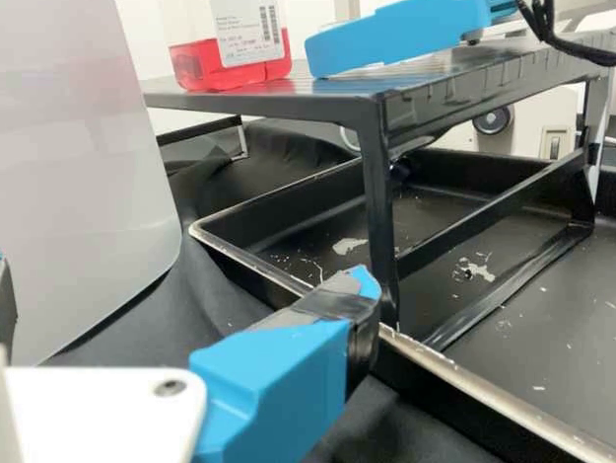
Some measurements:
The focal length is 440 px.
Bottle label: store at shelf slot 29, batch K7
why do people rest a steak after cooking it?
Resting helps the meat hold on to its juices when it's cut.
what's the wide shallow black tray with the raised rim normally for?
Holding items or catching spills
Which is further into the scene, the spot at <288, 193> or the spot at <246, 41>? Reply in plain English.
When the spot at <288, 193> and the spot at <246, 41> are compared by camera distance, the farther is the spot at <288, 193>.
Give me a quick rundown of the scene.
A blue and white gripper with black tape near its tip is reaching in from the bottom left. Beyond it is a scuffed black tray with a black metal rack standing in it, and a clear bottle of red liquid sits on top of the rack. There's dark cloth underneath and a large translucent white object on the left.
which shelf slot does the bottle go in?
It goes in shelf slot 29.
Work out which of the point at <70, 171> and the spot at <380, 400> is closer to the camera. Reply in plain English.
For the point at <70, 171> versus the spot at <380, 400>, closer to the camera is the spot at <380, 400>.
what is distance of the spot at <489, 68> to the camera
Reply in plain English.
The spot at <489, 68> is at a depth of 216 millimetres.
